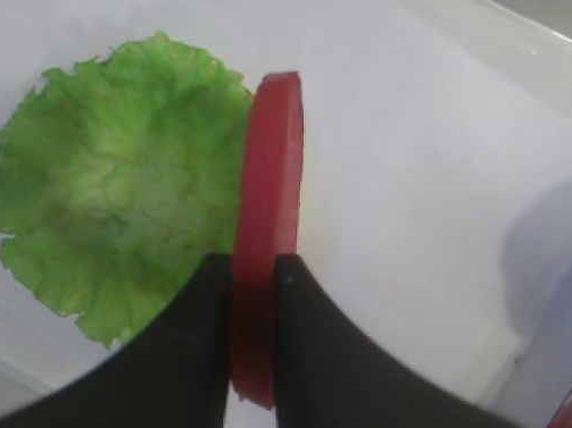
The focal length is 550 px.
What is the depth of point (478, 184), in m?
0.214
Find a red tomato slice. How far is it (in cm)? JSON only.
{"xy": [273, 189], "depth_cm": 10.6}
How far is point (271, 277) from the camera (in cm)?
10.7
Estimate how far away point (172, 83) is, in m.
0.203
